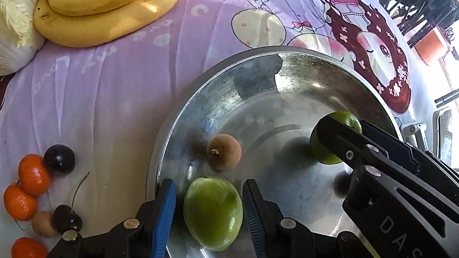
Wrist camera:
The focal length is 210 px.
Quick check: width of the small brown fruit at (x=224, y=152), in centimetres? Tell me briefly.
To grasp the small brown fruit at (x=224, y=152), the gripper must open about 2.5 centimetres.
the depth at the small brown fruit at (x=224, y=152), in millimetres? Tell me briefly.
In this image, the depth of the small brown fruit at (x=224, y=152) is roughly 144 millimetres.
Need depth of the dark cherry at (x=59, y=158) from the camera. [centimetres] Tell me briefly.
In camera coordinates, the dark cherry at (x=59, y=158) has a depth of 13.8 centimetres.
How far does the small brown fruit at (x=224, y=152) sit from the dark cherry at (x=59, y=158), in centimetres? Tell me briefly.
Straight-line distance, the dark cherry at (x=59, y=158) to the small brown fruit at (x=224, y=152): 13.4 centimetres.
